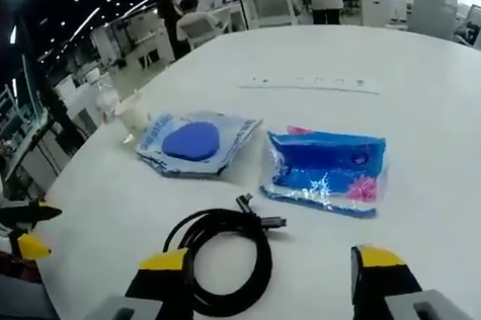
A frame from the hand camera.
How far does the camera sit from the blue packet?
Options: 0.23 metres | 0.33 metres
0.23 metres
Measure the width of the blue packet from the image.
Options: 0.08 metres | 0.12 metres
0.08 metres
